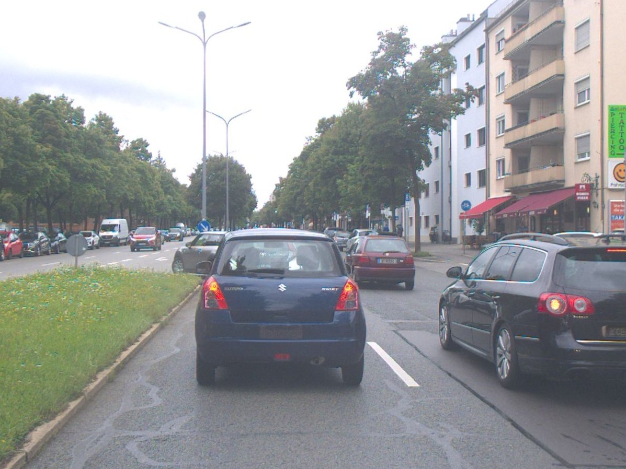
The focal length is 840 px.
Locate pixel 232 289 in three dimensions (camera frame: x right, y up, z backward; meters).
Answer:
(-0.75, -0.49, -7.91)

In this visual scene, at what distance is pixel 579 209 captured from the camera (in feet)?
147

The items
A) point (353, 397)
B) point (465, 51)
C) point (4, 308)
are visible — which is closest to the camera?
point (353, 397)

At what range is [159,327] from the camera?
12.4m

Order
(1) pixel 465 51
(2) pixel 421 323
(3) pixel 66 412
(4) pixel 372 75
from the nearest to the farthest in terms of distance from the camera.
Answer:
(3) pixel 66 412
(2) pixel 421 323
(4) pixel 372 75
(1) pixel 465 51

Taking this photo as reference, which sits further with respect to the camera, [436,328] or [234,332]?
[436,328]

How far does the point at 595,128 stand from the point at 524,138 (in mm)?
9600

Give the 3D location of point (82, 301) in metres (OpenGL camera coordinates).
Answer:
(-3.81, -1.06, -13.81)

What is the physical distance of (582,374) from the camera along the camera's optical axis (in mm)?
7028

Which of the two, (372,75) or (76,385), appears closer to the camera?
(76,385)

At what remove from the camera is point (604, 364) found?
22.7 ft

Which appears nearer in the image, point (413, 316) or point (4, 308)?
point (4, 308)

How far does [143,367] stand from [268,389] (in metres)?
1.94

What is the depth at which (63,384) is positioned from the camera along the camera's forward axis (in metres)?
6.87

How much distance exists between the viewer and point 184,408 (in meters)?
7.83

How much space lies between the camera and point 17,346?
8813mm

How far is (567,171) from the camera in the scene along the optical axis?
45979mm

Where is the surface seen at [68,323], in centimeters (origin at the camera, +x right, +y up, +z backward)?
(-311, -108, -1064)

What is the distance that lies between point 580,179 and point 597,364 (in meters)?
39.1

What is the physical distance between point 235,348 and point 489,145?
5468cm

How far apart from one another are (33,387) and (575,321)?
4468 millimetres

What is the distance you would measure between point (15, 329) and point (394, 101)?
3745cm

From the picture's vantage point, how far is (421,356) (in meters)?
10.2
